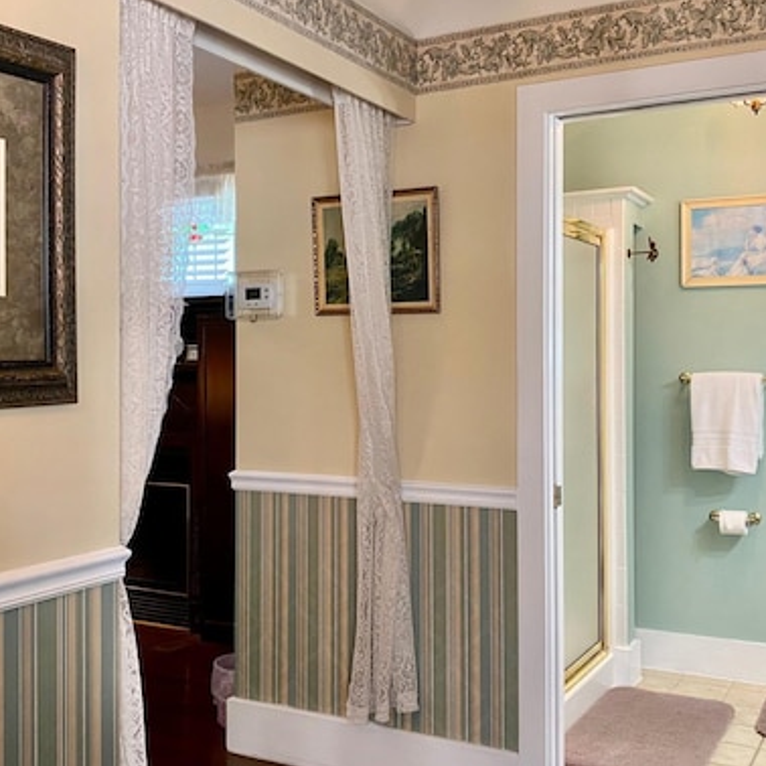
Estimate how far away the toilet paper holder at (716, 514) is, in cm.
402.3
